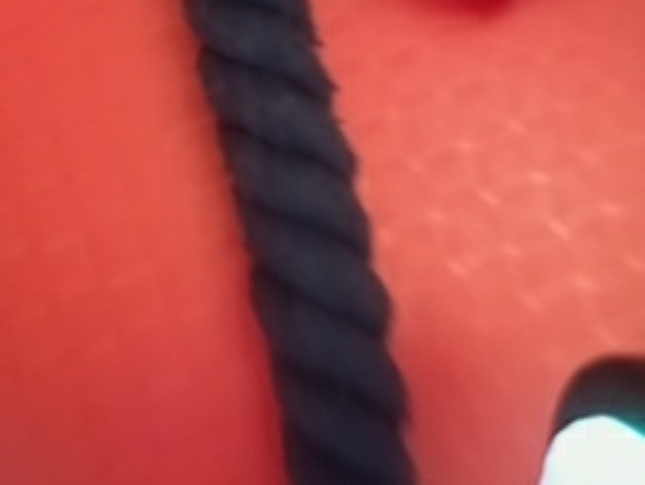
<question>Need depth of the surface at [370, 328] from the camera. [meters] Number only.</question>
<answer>0.112</answer>
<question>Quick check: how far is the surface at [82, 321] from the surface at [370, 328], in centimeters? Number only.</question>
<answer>4.0</answer>
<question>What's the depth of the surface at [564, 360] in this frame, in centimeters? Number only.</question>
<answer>11.9</answer>
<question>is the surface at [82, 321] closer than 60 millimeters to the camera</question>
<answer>no</answer>
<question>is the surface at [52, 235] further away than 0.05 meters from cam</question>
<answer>yes</answer>
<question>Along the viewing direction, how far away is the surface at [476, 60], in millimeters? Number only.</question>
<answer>120</answer>
